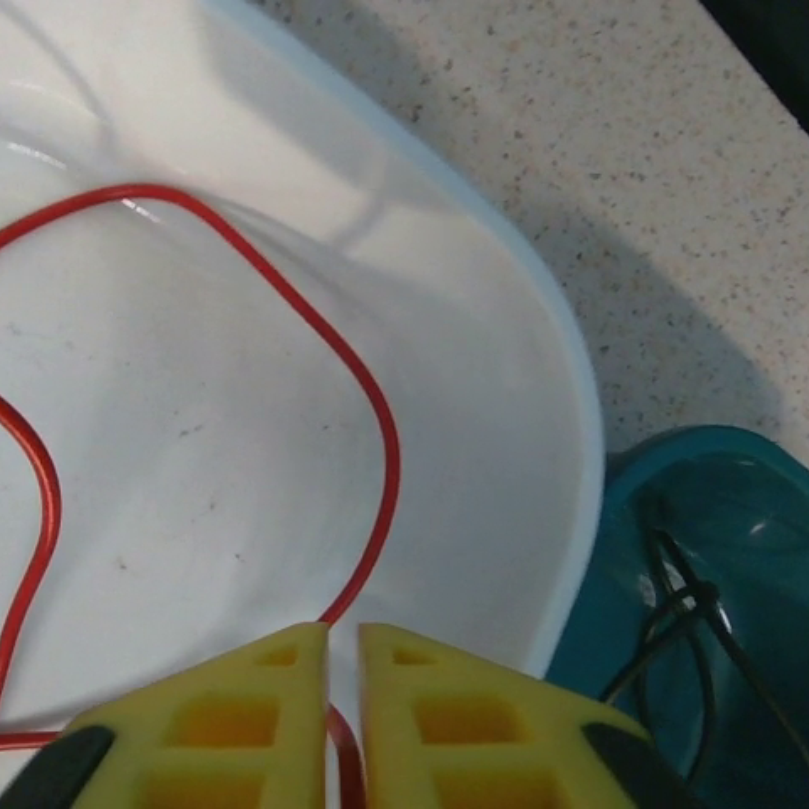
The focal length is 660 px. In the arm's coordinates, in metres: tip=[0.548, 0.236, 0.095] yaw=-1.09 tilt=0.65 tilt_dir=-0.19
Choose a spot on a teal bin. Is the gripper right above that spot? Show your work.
Teal bin: at (769, 540)
Spot straight below the gripper: (218, 570)
Error right in the image ≈ 0.147 m
Error up in the image ≈ 0.001 m
Image right, in the arm's axes = (cos(yaw), sin(yaw)) = (cos(-1.09), sin(-1.09)) = (0.462, -0.887)
Image up, in the arm's axes = (-sin(yaw), cos(yaw)) = (0.887, 0.462)
Move = error right × image right + error up × image up = 0.147 × (0.462, -0.887) + 0.001 × (0.887, 0.462) = (0.069, -0.130) m
New position = tip + move = (0.548, 0.236) + (0.069, -0.130) = (0.617, 0.106) m
Length of the move = √(0.069² + (-0.130)²) = 0.147 m
Lined up (within 0.02 m)? 0.147 ≥ 0.02, so no
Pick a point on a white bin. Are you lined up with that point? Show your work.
White bin: at (560, 388)
Spot straight below the gripper: (218, 570)
Error right in the image ≈ 0.048 m
Error up in the image ≈ 0.039 m
Image right, in the arm's axes = (cos(yaw), sin(yaw)) = (cos(-1.09), sin(-1.09)) = (0.462, -0.887)
Image up, in the arm's axes = (-sin(yaw), cos(yaw)) = (0.887, 0.462)
Move = error right × image right + error up × image up = 0.048 × (0.462, -0.887) + 0.039 × (0.887, 0.462) = (0.057, -0.025) m
New position = tip + move = (0.548, 0.236) + (0.057, -0.025) = (0.605, 0.211) m
Length of the move = √(0.057² + (-0.025)²) = 0.062 m
Lined up (within 0.02 m)? 0.062 ≥ 0.02, so no
